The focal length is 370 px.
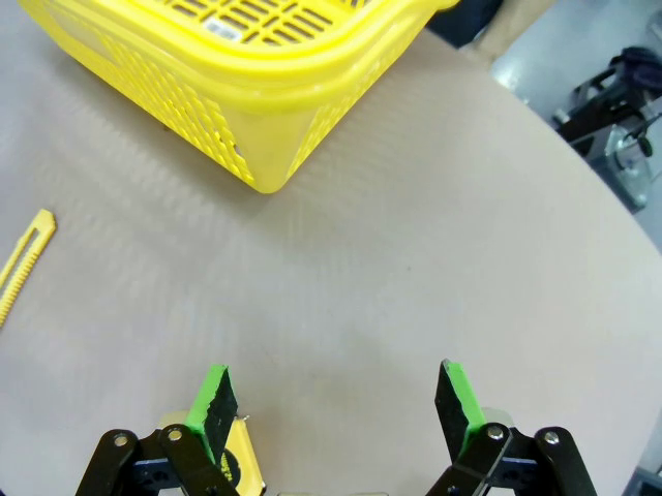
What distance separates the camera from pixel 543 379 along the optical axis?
271 millimetres

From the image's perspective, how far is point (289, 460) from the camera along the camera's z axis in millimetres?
234

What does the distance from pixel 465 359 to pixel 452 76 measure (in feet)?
0.825

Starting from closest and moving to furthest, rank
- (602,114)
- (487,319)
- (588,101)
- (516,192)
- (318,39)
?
(318,39) < (487,319) < (516,192) < (602,114) < (588,101)

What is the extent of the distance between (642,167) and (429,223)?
4.085ft

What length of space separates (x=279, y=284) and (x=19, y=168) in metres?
0.258

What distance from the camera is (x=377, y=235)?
273mm

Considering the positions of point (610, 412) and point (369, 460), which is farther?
point (610, 412)

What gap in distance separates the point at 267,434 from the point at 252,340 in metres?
0.066

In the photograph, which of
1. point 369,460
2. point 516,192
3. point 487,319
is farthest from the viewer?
point 516,192

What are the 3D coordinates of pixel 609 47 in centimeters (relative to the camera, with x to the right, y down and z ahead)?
(192.0, -144.8, 176.8)

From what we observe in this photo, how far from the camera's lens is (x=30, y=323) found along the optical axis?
0.222 meters

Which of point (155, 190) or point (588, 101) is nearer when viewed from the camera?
point (155, 190)

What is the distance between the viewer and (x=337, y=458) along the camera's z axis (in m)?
0.238

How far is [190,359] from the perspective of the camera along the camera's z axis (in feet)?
0.781

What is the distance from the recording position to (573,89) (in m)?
1.579

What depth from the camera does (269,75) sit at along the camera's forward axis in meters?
0.076

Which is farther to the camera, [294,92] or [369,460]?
[369,460]

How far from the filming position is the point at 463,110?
307mm

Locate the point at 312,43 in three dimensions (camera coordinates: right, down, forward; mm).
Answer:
(-4, -47, 74)

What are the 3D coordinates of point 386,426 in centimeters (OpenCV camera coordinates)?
(3.9, 12.0, 24.8)

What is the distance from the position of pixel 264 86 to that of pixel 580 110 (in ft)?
5.948

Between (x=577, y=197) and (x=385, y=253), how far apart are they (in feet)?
0.702
